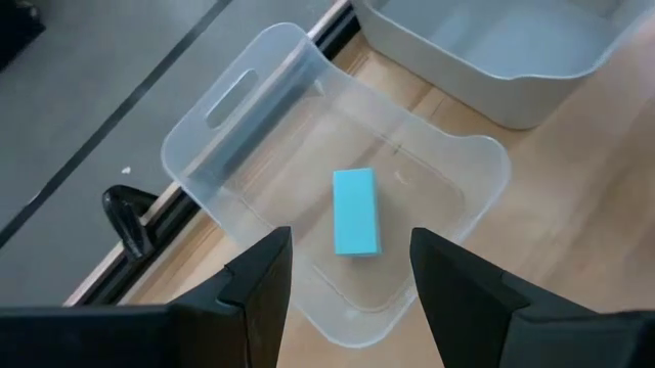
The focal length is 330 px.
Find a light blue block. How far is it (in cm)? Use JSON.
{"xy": [356, 213], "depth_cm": 22.8}
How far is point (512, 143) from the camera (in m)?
0.25
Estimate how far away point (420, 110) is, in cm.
27.6
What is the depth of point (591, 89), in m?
0.25
